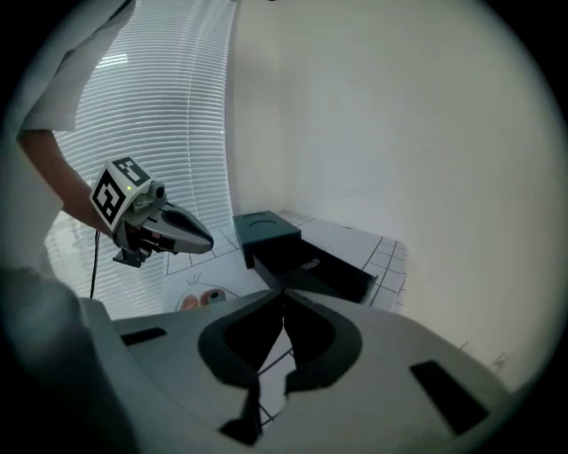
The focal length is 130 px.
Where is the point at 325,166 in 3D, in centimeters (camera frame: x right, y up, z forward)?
(16.6, 24.1, 51.0)

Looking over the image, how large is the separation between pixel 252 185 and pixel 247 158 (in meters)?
0.131

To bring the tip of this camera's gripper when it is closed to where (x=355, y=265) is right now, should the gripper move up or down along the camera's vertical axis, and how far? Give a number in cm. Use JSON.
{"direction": "down", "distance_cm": 4.4}

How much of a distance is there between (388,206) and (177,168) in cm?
77.4

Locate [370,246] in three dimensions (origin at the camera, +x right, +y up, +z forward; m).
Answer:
(0.261, -0.064, 0.364)

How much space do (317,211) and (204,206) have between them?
49.8cm

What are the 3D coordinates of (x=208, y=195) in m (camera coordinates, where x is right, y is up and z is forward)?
(-0.325, 0.126, 0.519)

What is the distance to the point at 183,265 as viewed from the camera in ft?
0.992

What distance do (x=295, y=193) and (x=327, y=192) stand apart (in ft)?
0.627

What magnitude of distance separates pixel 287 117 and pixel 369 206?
57.0cm

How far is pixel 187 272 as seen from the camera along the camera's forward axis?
0.278 meters

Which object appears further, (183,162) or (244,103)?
(244,103)

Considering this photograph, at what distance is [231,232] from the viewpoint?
50.7 centimetres

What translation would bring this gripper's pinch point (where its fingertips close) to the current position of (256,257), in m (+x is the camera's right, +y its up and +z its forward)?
(-0.050, -0.012, 0.154)

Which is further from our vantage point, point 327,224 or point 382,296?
point 327,224

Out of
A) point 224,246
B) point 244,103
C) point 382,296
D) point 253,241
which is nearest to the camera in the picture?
point 382,296

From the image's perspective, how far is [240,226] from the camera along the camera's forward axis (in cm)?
37.8

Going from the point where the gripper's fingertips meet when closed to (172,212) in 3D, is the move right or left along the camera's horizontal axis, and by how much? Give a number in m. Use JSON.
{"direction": "left", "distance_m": 0.180}

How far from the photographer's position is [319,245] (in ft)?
1.292

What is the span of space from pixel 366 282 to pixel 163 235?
0.315 metres

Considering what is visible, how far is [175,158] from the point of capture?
0.400 m

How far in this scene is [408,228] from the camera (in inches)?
13.22

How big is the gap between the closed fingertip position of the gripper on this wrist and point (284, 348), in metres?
0.115

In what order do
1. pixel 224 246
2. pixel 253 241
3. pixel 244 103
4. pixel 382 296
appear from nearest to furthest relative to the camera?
1. pixel 382 296
2. pixel 253 241
3. pixel 224 246
4. pixel 244 103

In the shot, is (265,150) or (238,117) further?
(265,150)

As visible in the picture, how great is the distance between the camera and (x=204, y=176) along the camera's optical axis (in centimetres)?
49.0

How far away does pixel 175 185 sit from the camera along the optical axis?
0.427 meters
